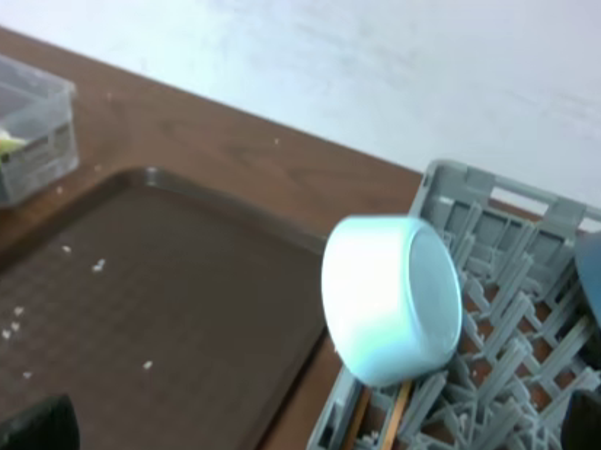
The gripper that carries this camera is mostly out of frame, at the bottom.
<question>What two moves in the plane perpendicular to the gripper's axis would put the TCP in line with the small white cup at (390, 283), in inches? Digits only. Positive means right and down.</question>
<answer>1.5, 2.1</answer>
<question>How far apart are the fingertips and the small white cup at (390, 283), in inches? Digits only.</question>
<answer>7.2</answer>
